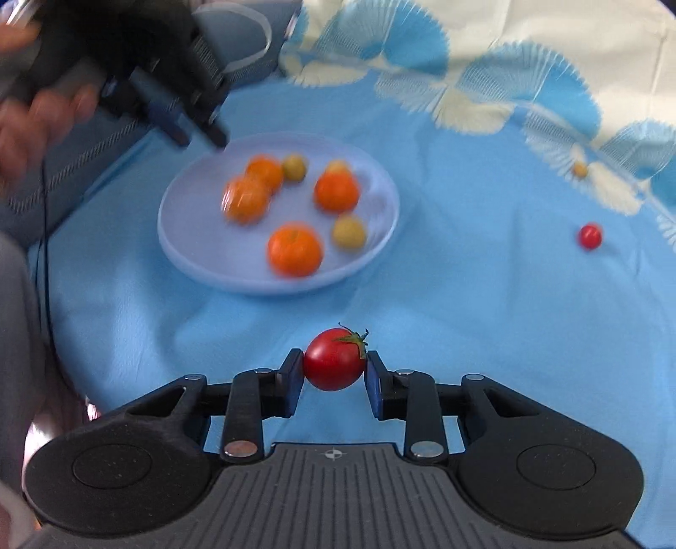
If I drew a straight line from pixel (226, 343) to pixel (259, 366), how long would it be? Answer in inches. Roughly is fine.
1
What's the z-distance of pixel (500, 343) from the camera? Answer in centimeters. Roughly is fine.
20
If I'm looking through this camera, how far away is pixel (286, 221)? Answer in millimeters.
249
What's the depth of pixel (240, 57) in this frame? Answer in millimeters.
400
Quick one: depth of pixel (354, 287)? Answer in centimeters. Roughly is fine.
21
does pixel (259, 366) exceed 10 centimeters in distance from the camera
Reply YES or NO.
YES
